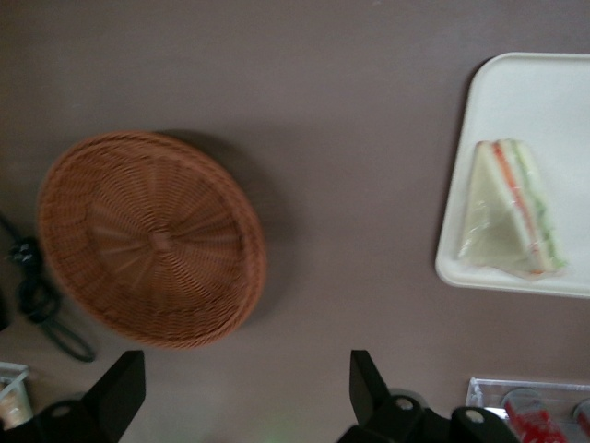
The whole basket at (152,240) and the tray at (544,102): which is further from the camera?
The whole basket.

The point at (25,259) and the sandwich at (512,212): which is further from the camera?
The point at (25,259).

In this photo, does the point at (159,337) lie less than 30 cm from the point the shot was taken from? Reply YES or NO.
NO.

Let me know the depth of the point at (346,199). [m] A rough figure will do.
Approx. 0.44 m.

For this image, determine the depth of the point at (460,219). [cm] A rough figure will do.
Approx. 43 cm.

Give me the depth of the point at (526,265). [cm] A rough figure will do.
Approx. 41 cm.

